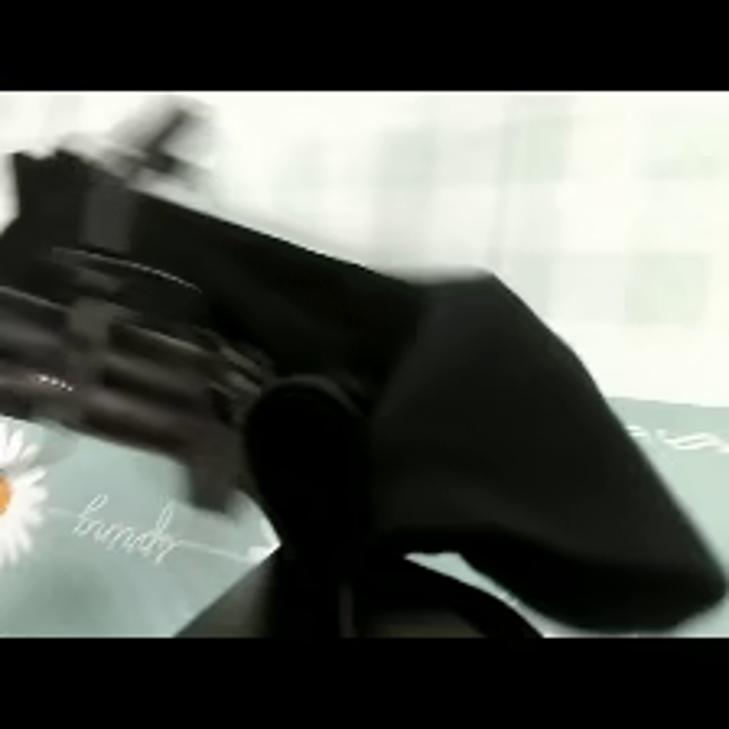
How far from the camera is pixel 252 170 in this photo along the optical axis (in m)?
0.524

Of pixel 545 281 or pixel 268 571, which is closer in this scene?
pixel 268 571

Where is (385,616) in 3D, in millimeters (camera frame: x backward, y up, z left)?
(-138, -39, -13)

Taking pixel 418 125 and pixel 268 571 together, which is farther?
pixel 418 125

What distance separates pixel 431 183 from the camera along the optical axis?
461 mm

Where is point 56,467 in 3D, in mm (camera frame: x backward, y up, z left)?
(-599, -50, 208)

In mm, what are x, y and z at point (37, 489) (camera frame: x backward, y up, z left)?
(-603, -69, 226)

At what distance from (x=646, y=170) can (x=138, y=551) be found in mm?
414

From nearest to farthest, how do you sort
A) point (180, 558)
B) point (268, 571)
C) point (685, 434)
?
point (268, 571), point (685, 434), point (180, 558)

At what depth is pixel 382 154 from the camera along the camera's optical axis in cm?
47.8

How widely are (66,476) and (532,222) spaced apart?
396 millimetres

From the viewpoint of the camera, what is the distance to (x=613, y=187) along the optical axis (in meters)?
0.410

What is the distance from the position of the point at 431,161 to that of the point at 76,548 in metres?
0.386

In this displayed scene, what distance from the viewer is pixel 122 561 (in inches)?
21.91

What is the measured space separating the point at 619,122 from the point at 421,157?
115mm

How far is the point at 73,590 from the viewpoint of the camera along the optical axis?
0.575 metres

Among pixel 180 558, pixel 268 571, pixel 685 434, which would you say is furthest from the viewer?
pixel 180 558

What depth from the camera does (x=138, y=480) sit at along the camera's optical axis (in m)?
0.558

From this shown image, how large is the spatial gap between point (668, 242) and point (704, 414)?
0.092m

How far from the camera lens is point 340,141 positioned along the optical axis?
493mm

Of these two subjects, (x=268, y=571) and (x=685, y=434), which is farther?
(x=685, y=434)

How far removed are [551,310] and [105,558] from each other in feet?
1.203

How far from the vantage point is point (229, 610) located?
0.466 feet
